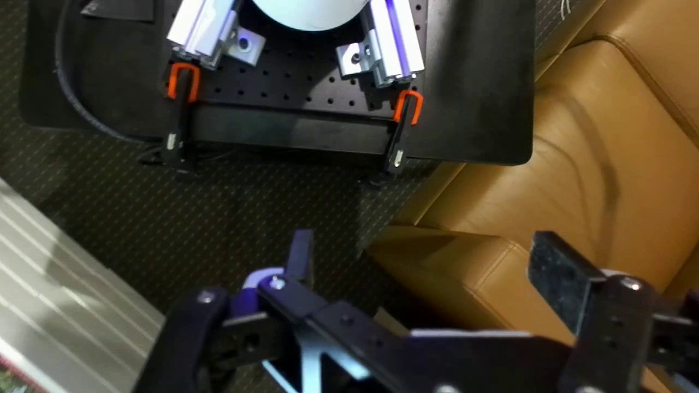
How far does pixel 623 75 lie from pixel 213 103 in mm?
907

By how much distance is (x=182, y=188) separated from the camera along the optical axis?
114.6 centimetres

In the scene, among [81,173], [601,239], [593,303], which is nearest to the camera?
[593,303]

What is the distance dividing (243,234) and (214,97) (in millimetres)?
771

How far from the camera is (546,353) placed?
91 mm

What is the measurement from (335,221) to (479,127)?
75.9 cm

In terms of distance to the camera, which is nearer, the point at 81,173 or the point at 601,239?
the point at 601,239

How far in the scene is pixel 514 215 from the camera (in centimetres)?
83.5

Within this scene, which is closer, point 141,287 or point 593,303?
point 593,303

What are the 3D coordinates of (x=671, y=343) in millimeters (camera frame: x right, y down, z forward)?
(90, 41, 112)

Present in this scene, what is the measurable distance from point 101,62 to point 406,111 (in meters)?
0.342

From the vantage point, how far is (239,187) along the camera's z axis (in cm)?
117.6

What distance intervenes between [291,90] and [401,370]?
42.7 centimetres

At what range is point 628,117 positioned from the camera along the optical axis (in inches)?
35.42

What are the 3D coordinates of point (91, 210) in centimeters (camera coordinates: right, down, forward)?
(-70.6, 3.5, 109.8)

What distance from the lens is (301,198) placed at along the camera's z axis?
1210 mm

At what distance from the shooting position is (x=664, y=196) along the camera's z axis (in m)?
0.911

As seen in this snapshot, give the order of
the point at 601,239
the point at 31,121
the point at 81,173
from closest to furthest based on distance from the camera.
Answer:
the point at 31,121 → the point at 601,239 → the point at 81,173

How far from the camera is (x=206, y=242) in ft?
3.783

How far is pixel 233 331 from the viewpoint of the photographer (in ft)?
0.359

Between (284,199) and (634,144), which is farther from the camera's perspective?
(284,199)

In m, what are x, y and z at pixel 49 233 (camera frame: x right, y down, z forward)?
(-0.649, 0.077, 0.868)

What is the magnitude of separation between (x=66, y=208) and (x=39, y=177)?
10.7 cm
